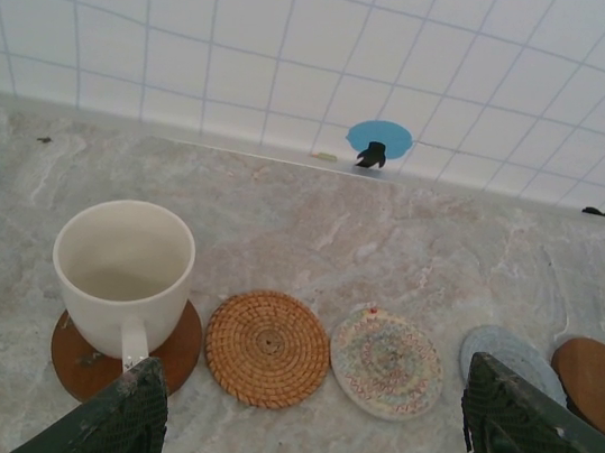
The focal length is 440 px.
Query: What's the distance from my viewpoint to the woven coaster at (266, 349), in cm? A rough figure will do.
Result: 37 centimetres.
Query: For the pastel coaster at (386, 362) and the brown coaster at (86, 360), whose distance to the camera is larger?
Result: The pastel coaster.
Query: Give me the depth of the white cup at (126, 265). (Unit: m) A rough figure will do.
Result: 0.33 metres.
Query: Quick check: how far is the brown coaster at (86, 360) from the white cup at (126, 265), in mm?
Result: 75 millimetres.
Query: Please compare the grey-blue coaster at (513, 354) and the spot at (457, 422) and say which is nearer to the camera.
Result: The spot at (457, 422).
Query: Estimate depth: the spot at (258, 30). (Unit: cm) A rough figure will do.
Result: 48 centimetres.
